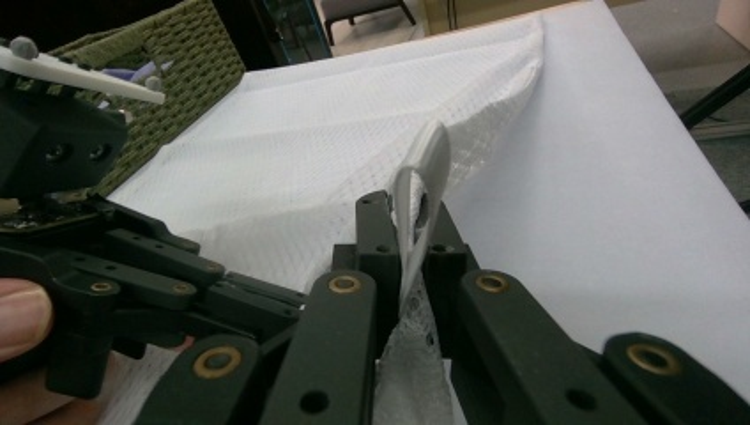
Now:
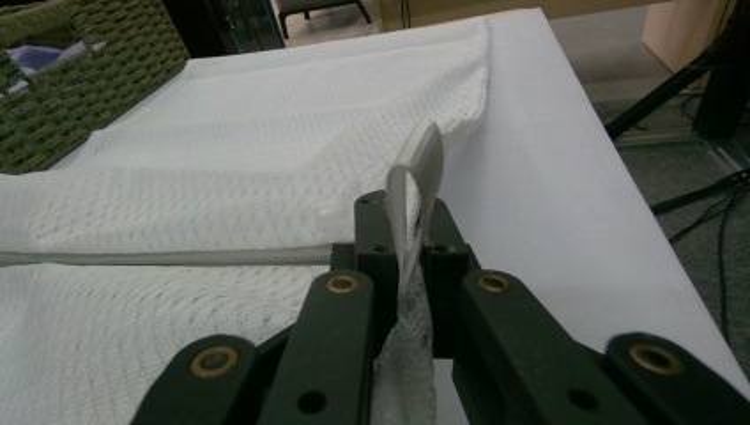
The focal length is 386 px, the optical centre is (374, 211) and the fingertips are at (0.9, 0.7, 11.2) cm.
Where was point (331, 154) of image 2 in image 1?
[380, 161]
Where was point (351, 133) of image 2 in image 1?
[400, 139]
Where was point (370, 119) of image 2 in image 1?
[419, 124]
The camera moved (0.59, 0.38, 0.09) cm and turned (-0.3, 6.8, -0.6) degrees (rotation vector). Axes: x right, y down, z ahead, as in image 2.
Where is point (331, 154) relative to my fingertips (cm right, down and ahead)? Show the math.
Same point in image 1: (380, 161)
Lens distortion: small
Without the rotation = (380, 161) rotated by (0.3, -6.8, 0.6) degrees = (335, 159)
Shift in y = 159 - 154 = 5 px, too small to triangulate
Depth ~ 24.3 cm
Right of the camera = (x - centre x) * depth / focal length = (331 - 374) * 24.3 / 386 = -2.7 cm
Down from the camera = (y - centre y) * depth / focal length = (154 - 211) * 24.3 / 386 = -3.6 cm
From the fingertips = (right, down, depth) - fingertips = (-2.7, -3.6, 24.3) - (0.9, 0.7, 11.2) = (-3.6, -4.3, 13.1) cm
Between the fingers? no
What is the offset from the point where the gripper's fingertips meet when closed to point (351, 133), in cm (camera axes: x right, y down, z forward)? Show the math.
Same point in image 1: (400, 139)
Lens distortion: small
Without the rotation = (400, 139) rotated by (0.3, -6.8, 0.6) degrees = (355, 137)
Shift in x = 355 - 351 = 4 px, too small to triangulate
Depth ~ 26.1 cm
Right of the camera = (x - centre x) * depth / focal length = (351 - 374) * 26.1 / 386 = -1.6 cm
Down from the camera = (y - centre y) * depth / focal length = (133 - 211) * 26.1 / 386 = -5.3 cm
From the fingertips = (right, down, depth) - fingertips = (-1.6, -5.3, 26.1) - (0.9, 0.7, 11.2) = (-2.5, -6.0, 14.9) cm
Between the fingers? no
